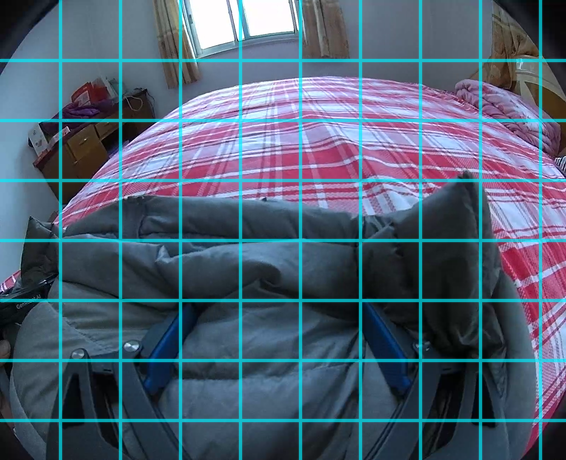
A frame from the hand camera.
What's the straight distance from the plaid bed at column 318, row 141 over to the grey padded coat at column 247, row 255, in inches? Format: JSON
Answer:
{"result_in": 9.2}
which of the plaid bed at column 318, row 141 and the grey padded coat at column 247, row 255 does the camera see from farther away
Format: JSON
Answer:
{"result": "plaid bed"}
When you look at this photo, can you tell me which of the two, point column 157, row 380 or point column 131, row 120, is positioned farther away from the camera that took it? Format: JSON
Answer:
{"result": "point column 131, row 120"}
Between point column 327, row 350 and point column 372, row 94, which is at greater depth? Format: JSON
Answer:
{"result": "point column 372, row 94"}
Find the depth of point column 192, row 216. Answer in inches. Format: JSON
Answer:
{"result_in": 5.6}
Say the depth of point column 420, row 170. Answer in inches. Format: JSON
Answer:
{"result_in": 8.0}
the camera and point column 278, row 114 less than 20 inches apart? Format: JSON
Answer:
{"result": true}
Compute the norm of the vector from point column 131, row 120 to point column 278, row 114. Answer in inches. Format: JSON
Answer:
{"result_in": 69.4}
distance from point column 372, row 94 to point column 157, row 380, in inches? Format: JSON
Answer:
{"result_in": 30.2}
